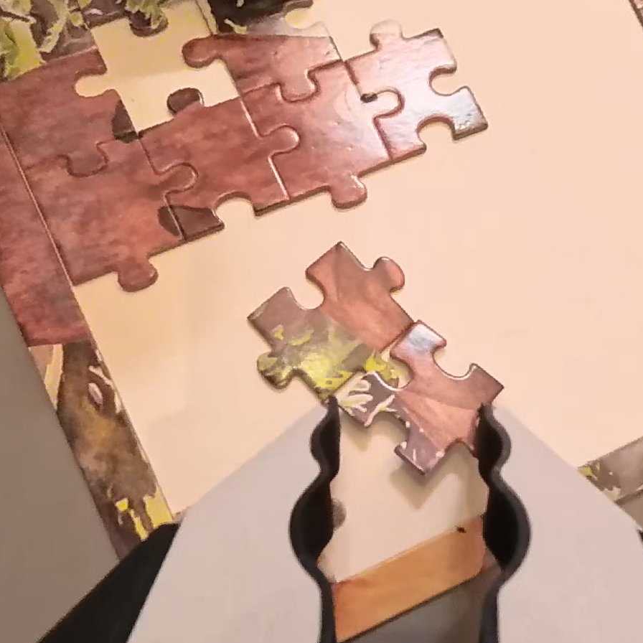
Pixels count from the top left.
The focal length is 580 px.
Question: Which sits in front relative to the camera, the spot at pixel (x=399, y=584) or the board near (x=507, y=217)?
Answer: The spot at pixel (x=399, y=584)

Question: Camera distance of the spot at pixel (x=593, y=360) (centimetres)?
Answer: 15.9cm

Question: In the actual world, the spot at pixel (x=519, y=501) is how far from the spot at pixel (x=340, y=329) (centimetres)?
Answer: 8.5cm

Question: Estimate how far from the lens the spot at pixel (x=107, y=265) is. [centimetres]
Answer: 17.5cm

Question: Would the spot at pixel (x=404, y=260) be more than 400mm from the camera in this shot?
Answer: No

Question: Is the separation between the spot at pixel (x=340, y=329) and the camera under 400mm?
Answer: Yes

